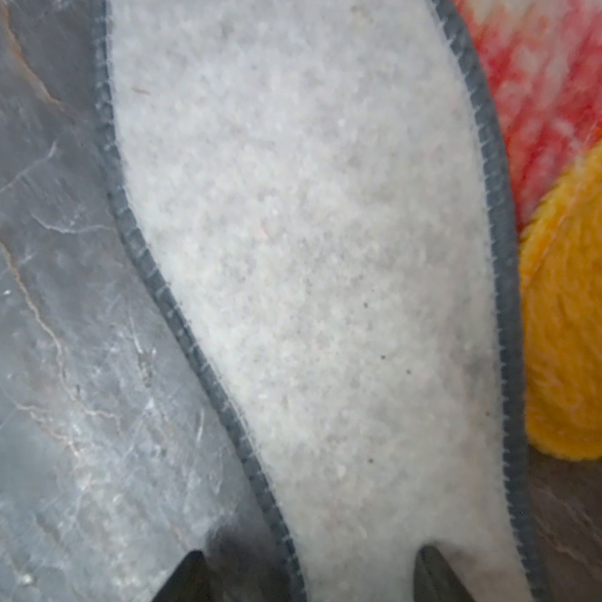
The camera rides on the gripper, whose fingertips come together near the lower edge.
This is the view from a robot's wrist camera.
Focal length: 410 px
Does the ray from the fingers go within 5 centimeters of the felt insole at (x=305, y=135)?

No.

Aligning with the red speckled insole at (x=566, y=43). Lateral correction? Vertical correction?

7 centimeters right / 10 centimeters up.

Given the gripper's current pointing direction, how far ahead of the fingertips is the felt insole at (x=305, y=135)?

4 centimeters.

How far in front of the tool tip does the red speckled insole at (x=566, y=43) sit along the gripper's axis, ignoring sideways offset?

6 centimeters.

